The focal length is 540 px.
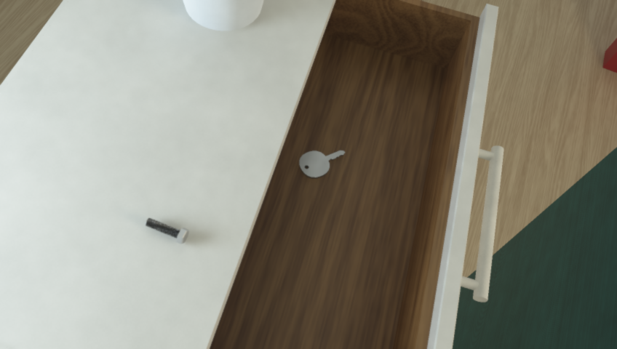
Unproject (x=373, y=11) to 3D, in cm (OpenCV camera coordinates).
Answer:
(6.6, -16.5, 54.9)

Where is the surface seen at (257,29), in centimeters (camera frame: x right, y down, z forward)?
(-4.2, -11.9, 44.4)

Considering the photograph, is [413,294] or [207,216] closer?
[207,216]

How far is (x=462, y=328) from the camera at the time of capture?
4.693ft

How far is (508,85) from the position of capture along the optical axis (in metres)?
2.26

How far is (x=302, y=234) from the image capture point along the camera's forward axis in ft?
1.56

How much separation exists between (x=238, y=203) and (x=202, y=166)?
3.8cm

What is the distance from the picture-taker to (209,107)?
0.40 metres

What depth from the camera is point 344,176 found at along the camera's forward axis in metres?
0.51

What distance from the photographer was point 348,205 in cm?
49.4

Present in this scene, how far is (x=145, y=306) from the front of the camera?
1.066ft

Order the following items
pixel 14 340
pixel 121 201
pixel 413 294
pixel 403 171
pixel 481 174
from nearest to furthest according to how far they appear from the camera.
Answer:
1. pixel 14 340
2. pixel 121 201
3. pixel 413 294
4. pixel 403 171
5. pixel 481 174

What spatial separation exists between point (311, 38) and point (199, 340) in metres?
0.25

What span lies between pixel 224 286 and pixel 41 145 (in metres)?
0.16

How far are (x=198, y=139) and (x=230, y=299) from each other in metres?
0.14

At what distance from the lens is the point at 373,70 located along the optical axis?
1.890ft

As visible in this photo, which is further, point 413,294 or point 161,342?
point 413,294

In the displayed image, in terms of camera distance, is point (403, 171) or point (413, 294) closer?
point (413, 294)

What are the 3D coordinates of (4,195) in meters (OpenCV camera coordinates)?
(-0.197, 0.014, 0.349)

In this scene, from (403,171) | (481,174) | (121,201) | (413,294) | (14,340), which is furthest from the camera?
(481,174)

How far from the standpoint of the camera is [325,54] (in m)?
0.58

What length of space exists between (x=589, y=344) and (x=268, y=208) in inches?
22.79

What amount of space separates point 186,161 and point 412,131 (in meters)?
0.26
